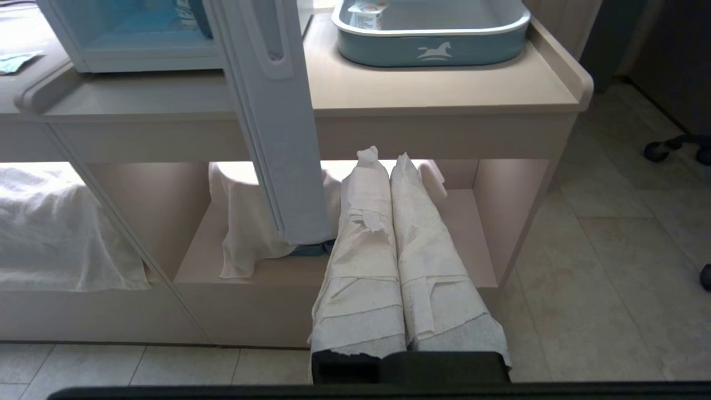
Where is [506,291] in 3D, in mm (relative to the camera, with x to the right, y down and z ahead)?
(549, 334, 1316)

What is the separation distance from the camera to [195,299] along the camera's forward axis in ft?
3.222

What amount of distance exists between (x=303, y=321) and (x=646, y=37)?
2584 millimetres

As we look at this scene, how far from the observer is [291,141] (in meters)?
0.255

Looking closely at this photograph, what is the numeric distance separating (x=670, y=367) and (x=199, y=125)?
1.514 meters

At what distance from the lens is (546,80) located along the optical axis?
1.871ft

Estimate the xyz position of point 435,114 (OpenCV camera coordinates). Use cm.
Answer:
(11.7, -12.8, 53.9)

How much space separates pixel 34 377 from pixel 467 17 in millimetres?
1677

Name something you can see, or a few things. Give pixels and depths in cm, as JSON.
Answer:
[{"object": "blue-grey tray", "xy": [432, 50], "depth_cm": 60.2}]

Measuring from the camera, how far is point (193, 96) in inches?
22.99

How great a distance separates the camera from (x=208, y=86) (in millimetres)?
602

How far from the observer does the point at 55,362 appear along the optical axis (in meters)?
1.207

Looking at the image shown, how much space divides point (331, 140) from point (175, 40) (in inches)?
13.12

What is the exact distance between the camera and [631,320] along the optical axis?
4.067 feet

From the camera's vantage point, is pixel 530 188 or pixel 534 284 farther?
pixel 534 284

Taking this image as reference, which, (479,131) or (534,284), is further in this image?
(534,284)

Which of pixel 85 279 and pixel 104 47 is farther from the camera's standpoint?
pixel 85 279

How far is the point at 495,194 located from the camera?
0.901 metres
